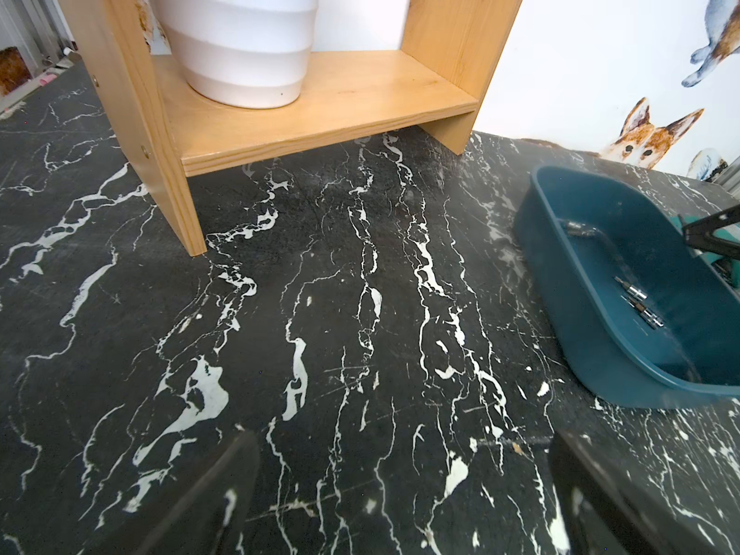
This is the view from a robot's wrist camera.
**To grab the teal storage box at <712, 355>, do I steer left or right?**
right

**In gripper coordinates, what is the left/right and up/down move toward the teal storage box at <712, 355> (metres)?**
right: 0.275 m / down: 0.101 m

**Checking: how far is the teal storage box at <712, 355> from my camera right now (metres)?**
0.277 m

